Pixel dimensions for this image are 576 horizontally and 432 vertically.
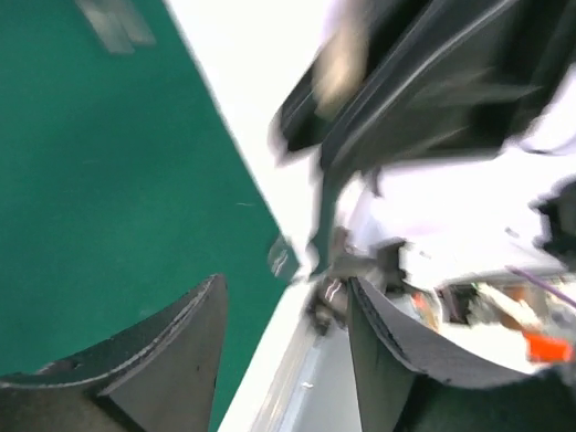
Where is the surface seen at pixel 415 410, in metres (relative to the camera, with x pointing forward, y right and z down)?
(0.061, 0.018, 0.028)

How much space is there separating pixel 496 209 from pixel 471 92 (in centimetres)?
77.9

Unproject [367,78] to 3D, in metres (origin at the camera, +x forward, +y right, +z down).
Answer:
(0.122, 0.022, -0.038)

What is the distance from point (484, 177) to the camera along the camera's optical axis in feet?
2.69

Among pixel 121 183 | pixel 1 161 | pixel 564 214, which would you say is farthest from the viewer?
pixel 564 214

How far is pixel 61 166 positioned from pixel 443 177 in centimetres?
72.7

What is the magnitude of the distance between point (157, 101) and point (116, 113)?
2.02 inches

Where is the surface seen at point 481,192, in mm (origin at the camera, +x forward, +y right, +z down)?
(839, 379, -46)

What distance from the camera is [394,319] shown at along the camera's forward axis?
0.328ft

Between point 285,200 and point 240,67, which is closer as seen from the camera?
point 240,67

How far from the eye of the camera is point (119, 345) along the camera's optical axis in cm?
8.7

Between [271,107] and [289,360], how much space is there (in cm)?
33.5

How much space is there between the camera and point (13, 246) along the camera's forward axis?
0.29m

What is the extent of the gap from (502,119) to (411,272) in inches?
18.33

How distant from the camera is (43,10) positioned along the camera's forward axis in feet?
1.09

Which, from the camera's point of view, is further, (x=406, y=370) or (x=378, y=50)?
(x=378, y=50)

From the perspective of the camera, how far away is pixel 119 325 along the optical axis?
0.35 meters

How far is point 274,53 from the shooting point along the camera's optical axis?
0.62 m

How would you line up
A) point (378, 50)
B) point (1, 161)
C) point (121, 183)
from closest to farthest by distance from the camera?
point (378, 50) < point (1, 161) < point (121, 183)

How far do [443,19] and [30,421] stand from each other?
0.12 meters

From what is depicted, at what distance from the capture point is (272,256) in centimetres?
54.7

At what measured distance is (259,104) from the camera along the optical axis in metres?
0.57
